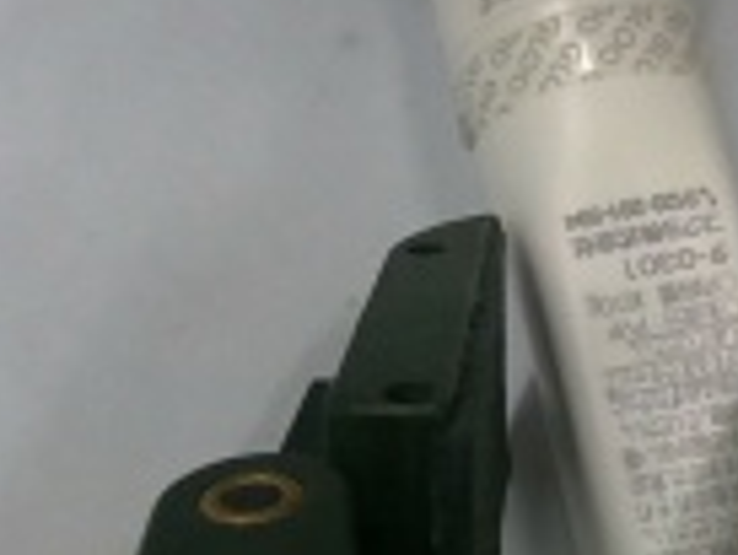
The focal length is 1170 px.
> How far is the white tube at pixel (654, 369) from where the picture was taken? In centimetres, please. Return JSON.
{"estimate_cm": 9.0}
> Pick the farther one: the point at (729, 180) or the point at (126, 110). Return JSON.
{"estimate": "point at (126, 110)"}
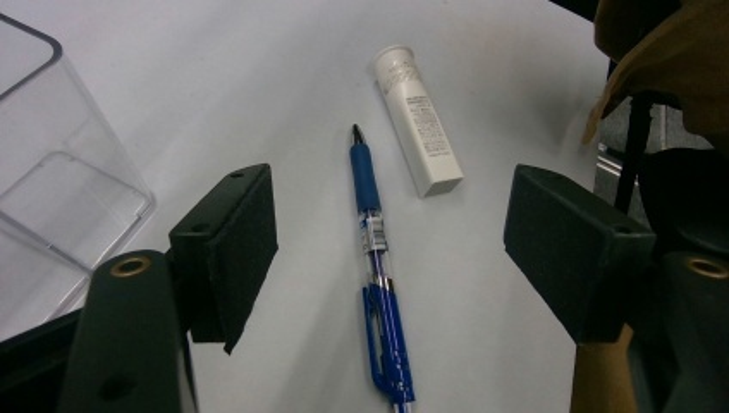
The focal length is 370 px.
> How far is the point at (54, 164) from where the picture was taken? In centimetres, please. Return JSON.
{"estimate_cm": 11.1}
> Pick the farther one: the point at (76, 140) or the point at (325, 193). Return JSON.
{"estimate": "point at (325, 193)"}
